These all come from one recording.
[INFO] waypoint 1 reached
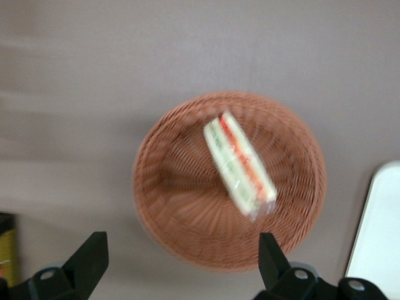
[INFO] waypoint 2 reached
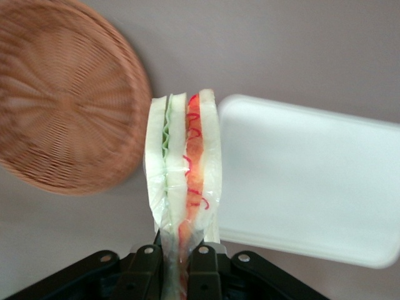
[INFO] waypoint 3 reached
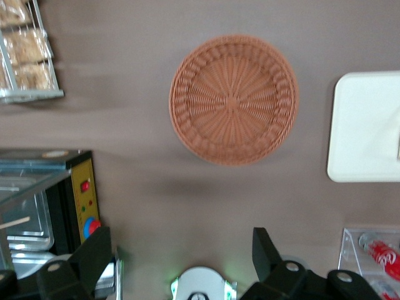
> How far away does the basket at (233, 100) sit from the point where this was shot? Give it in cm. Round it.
59
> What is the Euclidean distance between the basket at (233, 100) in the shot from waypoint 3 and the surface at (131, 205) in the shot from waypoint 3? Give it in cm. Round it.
41
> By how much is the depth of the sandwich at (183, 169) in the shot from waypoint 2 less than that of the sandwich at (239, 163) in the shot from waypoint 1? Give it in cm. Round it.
21
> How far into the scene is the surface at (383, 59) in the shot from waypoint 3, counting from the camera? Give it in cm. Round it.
55
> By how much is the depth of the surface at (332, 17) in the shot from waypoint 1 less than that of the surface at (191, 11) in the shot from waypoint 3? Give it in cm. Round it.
18
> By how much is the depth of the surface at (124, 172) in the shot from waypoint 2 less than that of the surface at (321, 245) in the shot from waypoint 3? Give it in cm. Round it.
30
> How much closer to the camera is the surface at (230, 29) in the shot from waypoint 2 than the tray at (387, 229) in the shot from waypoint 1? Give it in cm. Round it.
9
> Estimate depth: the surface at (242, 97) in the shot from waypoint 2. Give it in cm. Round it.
39
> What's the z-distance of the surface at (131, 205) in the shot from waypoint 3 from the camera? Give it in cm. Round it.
70
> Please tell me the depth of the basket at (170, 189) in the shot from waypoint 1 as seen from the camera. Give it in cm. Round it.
44
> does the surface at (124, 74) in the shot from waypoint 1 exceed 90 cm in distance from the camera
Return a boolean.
false
